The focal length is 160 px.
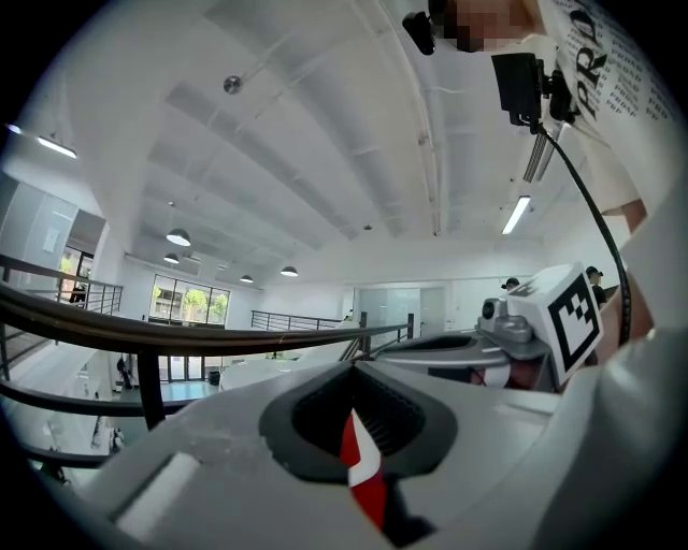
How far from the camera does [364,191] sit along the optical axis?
2843 millimetres

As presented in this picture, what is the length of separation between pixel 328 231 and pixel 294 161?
2.472 metres

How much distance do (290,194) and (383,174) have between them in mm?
2056

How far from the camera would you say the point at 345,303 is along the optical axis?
6.366 meters

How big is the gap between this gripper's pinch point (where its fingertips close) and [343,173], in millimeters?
3339

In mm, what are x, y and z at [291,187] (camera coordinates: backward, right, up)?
(-2983, -1183, 1905)

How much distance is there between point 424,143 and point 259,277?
7363mm

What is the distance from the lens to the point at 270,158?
238.7 cm

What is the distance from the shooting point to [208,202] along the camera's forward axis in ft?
10.329

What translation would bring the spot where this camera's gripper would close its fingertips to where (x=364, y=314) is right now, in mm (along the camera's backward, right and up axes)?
(-4637, 460, -983)

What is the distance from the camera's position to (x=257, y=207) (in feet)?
12.057

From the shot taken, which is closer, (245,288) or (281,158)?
(281,158)

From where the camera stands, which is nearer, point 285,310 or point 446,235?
point 446,235

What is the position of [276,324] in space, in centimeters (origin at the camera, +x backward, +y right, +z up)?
(-610.8, -292.2, -184.2)

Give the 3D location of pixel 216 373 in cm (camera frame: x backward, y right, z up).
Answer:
(-496.2, -539.8, -383.1)

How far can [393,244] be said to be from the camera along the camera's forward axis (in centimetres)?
453.7

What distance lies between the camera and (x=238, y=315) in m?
6.193

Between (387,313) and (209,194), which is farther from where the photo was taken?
(387,313)

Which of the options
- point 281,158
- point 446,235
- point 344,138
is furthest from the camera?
point 446,235

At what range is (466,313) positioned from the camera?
3.437 metres

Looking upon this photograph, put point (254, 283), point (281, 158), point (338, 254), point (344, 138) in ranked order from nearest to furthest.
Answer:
point (344, 138), point (281, 158), point (338, 254), point (254, 283)

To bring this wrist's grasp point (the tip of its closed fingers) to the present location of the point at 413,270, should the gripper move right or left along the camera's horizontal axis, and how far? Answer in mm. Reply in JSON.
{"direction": "right", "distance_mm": 1708}

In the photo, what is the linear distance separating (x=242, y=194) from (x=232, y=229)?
159.5 centimetres

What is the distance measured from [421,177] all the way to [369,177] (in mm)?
958

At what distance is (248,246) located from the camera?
5.289 m

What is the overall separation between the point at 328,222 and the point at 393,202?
179.7 cm

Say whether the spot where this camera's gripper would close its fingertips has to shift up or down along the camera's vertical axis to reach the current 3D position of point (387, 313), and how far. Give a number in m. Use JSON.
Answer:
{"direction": "down", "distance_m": 1.241}
